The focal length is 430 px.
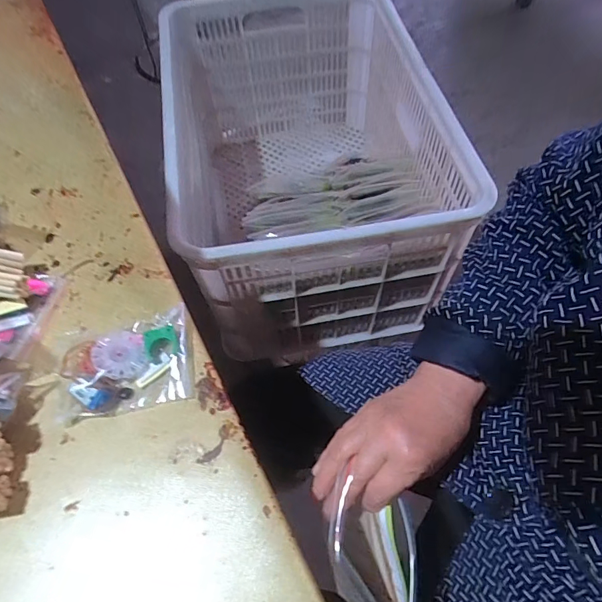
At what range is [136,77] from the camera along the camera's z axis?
1.802 m

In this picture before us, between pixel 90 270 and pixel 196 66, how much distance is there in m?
0.698

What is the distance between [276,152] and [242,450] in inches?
34.76

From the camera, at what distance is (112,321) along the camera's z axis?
36.6 cm

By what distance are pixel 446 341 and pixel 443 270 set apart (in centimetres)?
30.7

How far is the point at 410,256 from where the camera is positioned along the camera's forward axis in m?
0.603

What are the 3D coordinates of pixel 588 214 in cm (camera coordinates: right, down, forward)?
(22.2, -6.6, 32.7)

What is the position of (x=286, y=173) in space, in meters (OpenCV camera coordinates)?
(-0.032, -0.298, 1.017)

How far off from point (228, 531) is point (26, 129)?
1.571ft

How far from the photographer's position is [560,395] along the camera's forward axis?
0.242 meters

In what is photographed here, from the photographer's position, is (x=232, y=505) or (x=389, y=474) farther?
(x=389, y=474)

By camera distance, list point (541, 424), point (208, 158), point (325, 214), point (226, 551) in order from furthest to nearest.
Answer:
point (208, 158), point (325, 214), point (226, 551), point (541, 424)

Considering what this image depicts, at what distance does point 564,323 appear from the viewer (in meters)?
0.262

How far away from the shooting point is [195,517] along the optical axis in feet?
0.935

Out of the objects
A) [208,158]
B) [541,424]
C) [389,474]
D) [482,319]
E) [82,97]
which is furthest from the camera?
[208,158]

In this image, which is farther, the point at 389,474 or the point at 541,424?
the point at 389,474

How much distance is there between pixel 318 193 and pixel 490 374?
1.644 ft

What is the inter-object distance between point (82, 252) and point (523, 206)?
0.401m

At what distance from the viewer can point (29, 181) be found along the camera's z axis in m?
0.455

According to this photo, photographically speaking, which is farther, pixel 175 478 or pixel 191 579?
pixel 175 478

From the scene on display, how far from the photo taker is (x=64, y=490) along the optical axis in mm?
301

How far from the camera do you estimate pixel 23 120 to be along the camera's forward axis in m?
0.505

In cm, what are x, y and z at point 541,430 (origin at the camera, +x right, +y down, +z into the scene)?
(14.1, 7.6, 24.5)
